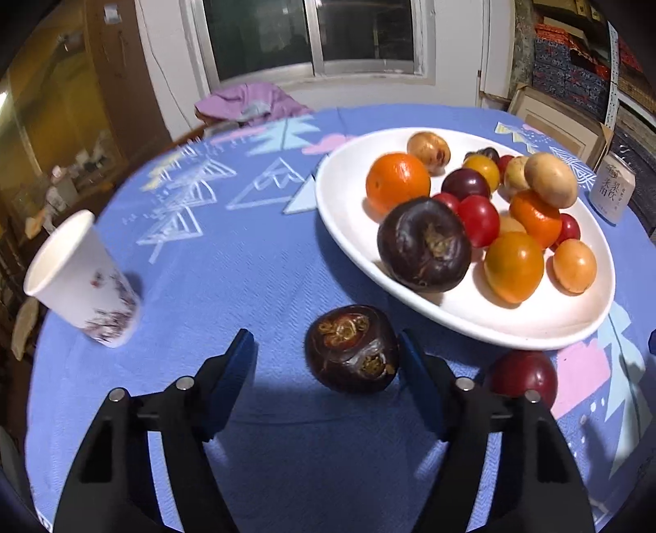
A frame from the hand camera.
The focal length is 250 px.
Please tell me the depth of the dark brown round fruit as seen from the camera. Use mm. 99
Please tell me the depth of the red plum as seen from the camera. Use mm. 72
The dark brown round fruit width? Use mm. 42
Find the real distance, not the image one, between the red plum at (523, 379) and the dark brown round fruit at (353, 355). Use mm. 75
